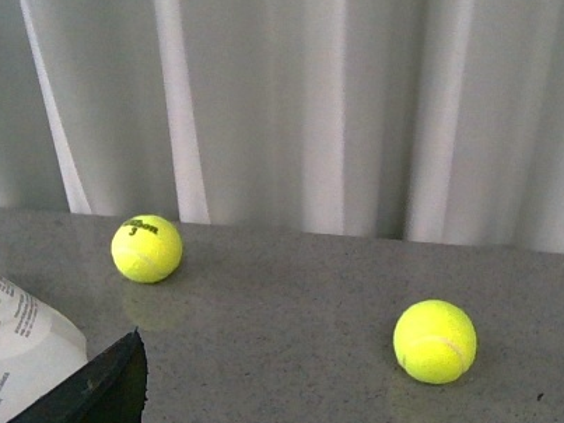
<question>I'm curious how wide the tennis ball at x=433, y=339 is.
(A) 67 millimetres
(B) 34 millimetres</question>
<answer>A</answer>
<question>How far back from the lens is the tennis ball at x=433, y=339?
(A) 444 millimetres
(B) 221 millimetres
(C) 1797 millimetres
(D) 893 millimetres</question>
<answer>A</answer>
